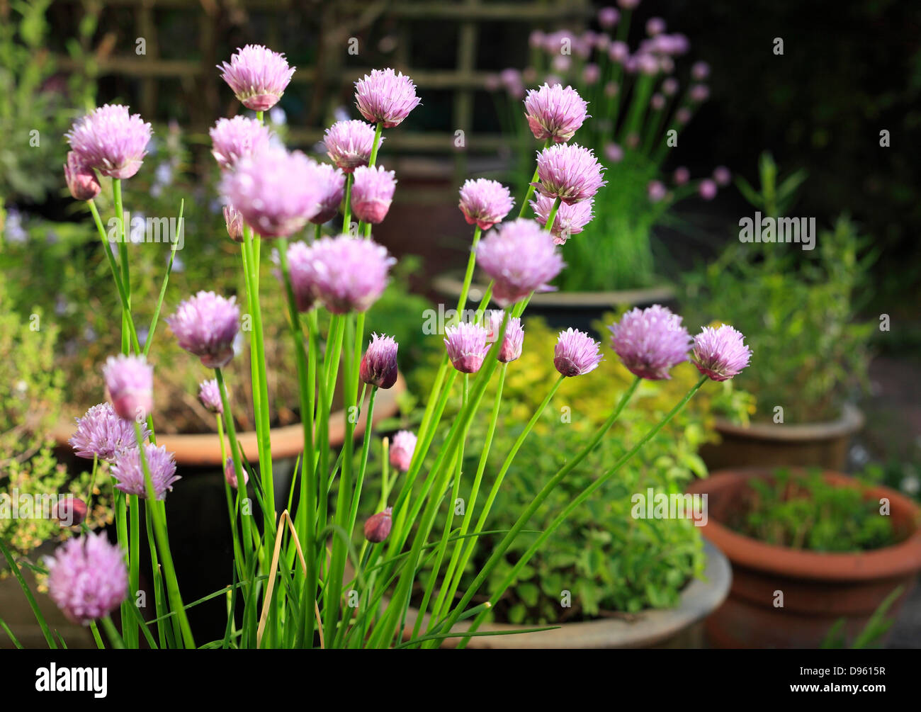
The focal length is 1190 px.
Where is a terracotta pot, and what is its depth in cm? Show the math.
Location: (249, 445)
Endpoints: (58, 445), (398, 409)
Apparent size = √((398 − 58)² + (445 − 409)²) = 342 px
Actual size ≈ 34.1 cm
Depth = focal length × actual size / apparent size = 1190 × 34.1 / 342 = 118.7 cm
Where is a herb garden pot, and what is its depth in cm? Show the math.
Location: (619, 625)
Endpoints: (409, 630), (724, 600)
Apparent size = √((724 − 409)² + (630 − 600)²) = 316 px
Actual size ≈ 28.8 cm
Depth = focal length × actual size / apparent size = 1190 × 28.8 / 316 = 108.5 cm
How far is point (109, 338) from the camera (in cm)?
143.3
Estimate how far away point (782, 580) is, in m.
1.40
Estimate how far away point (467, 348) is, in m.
0.75
